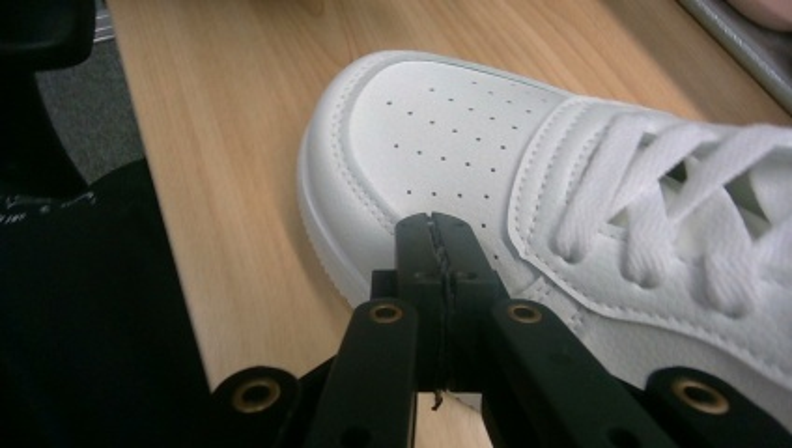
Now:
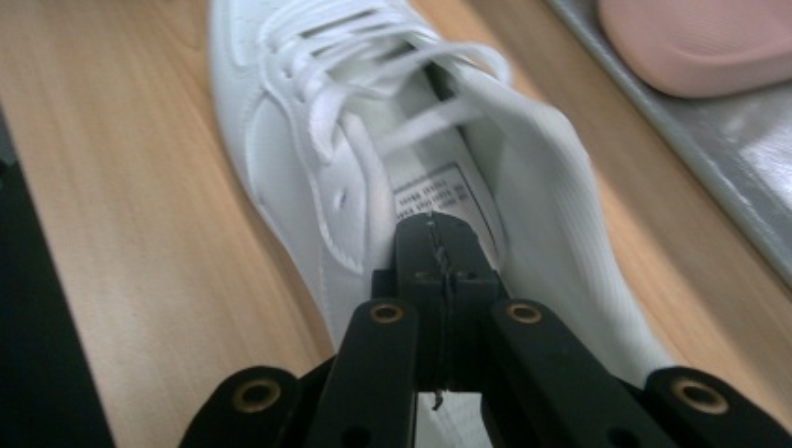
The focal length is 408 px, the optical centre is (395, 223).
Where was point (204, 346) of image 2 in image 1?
hidden
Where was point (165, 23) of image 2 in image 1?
[314, 38]
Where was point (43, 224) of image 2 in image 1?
[176, 254]
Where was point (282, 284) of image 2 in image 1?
hidden
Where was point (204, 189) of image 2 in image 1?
hidden
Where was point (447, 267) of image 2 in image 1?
on the gripper
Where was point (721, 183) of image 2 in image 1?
out of view
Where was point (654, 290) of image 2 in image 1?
out of view
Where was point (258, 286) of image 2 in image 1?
hidden
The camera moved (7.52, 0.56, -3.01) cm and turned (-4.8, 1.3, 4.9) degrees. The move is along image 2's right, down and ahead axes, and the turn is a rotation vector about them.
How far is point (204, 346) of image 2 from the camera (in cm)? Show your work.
In image 1: hidden, so can't triangulate
Estimated depth ≈ 17.8 cm
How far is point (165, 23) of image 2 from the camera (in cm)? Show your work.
In image 1: (314, 38)
Lens distortion: small
Corrected for the turn = (314, 38) rotated by (4.8, -1.3, -4.9) degrees = (283, 2)
Parallax in x = 283 - 165 = 118 px
Pixels from centre = 283 - 395 = -112 px
Depth = (focal length * move right - pixels from centre * move ahead) / parallax = (408 * 7.52 - (-112) * (-3.01)) / 118 = (3068.16 - 337.12) / 118 = 2731.04 / 118 = 23.1 cm
